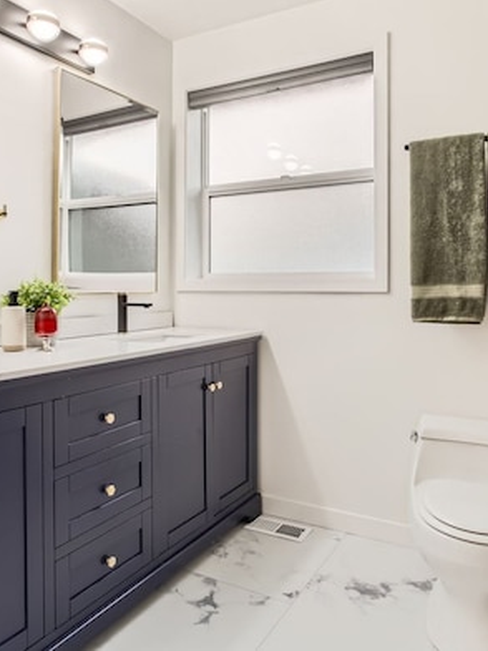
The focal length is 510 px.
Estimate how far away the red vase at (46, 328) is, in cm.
188.6
